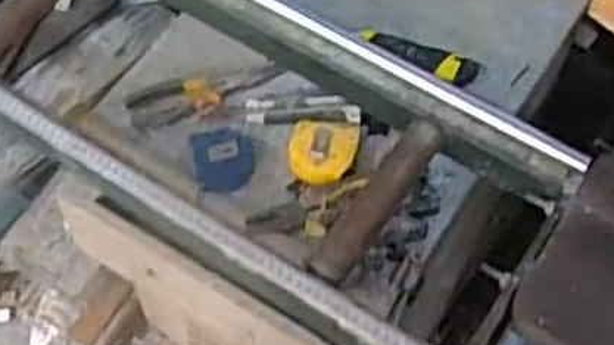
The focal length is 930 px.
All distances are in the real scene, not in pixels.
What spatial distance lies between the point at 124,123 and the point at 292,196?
0.671 feet

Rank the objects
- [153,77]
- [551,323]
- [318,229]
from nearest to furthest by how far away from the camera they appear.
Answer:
[551,323], [318,229], [153,77]

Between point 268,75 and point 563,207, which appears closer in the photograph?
point 563,207

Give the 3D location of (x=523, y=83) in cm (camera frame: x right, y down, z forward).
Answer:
(24.5, -10.1, 105.9)

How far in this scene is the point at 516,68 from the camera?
1.07 m

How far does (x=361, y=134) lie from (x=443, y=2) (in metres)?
0.24

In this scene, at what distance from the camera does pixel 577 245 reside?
83.2 cm

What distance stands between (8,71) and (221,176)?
61.9 cm

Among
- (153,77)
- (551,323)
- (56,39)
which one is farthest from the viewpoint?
(56,39)

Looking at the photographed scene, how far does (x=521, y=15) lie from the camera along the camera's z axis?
111.2cm

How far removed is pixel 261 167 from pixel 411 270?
201mm

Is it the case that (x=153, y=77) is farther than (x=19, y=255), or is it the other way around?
(x=19, y=255)

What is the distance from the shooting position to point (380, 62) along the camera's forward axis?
0.95 meters

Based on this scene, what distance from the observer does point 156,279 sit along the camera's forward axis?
1.06 metres

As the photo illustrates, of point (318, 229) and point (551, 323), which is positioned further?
point (318, 229)

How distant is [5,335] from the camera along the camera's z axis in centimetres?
154.6

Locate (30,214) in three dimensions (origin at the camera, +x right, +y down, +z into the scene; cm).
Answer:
(-39.2, 5.9, 130.8)

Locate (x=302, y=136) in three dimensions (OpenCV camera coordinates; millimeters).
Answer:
(-5, -38, 979)

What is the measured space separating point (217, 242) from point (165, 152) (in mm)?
175

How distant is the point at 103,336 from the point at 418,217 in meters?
0.70

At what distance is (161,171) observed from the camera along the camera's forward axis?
3.167ft

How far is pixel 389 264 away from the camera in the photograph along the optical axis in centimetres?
93.1

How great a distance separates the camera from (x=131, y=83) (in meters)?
1.03
